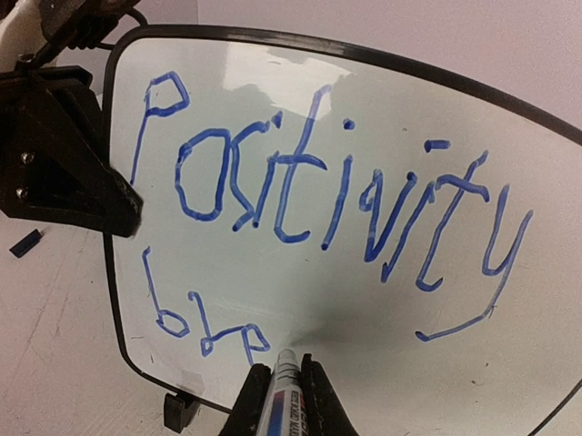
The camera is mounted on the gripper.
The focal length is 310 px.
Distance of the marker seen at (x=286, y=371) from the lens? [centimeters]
9.0 cm

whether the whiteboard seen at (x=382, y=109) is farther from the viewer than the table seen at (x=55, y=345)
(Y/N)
N

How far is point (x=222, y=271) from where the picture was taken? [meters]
0.145 m

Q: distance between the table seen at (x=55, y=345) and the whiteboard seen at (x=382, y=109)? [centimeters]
29.9 cm

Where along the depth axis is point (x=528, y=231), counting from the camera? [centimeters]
10.6 cm

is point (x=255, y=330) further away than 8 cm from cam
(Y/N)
Y

